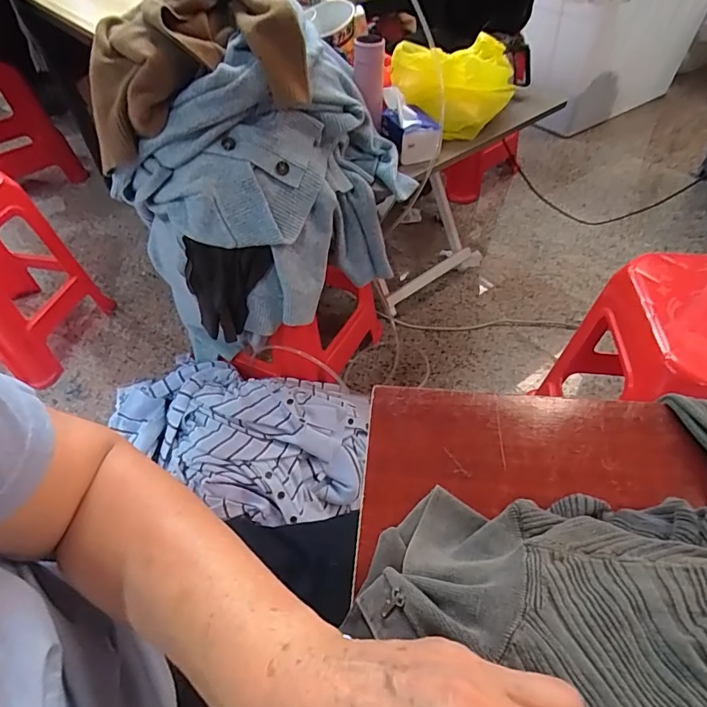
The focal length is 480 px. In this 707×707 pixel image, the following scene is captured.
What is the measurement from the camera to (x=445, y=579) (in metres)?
0.282

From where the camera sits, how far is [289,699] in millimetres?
193

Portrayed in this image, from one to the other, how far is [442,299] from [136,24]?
98.7 centimetres

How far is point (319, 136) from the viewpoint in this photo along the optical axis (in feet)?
2.727

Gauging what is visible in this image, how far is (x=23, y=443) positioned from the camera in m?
0.256

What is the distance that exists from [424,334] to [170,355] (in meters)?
0.715

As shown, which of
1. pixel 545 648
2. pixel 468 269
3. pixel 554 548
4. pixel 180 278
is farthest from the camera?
pixel 468 269

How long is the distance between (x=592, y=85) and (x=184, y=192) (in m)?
1.581

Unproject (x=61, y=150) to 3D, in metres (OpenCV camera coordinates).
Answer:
(-1.139, -0.792, 1.863)

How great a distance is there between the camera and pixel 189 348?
51.74 inches

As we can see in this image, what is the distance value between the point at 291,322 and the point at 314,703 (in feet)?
2.584

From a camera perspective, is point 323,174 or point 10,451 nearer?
point 10,451

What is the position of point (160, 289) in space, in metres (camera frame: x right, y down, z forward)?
(-0.606, -0.202, 1.498)

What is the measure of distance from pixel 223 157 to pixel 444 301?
2.738 ft

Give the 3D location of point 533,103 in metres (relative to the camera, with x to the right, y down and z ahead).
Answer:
(0.408, -0.567, 1.080)

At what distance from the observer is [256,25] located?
0.686 metres

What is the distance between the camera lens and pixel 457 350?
1.302 meters

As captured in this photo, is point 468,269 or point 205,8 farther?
point 468,269

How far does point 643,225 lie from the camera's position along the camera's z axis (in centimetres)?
144.2

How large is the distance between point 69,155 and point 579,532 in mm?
2205

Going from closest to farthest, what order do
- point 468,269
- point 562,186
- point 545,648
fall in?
point 545,648 → point 468,269 → point 562,186

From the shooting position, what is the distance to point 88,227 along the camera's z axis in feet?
5.444
